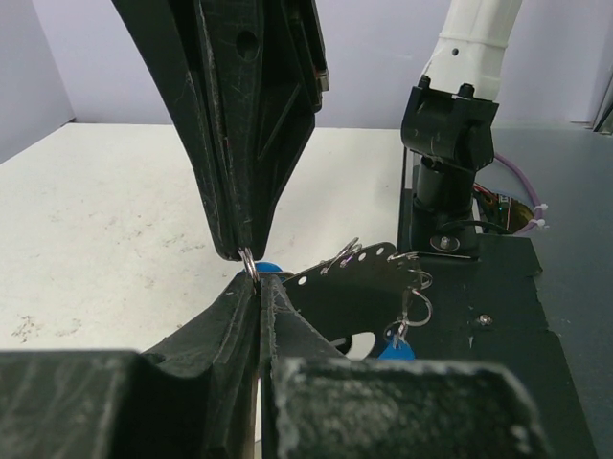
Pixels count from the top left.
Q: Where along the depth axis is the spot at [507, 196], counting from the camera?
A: 55.0 centimeters
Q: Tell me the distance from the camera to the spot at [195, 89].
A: 14.1 centimeters
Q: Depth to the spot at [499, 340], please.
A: 36.4 centimeters
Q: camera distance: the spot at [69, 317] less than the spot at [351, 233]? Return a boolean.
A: true
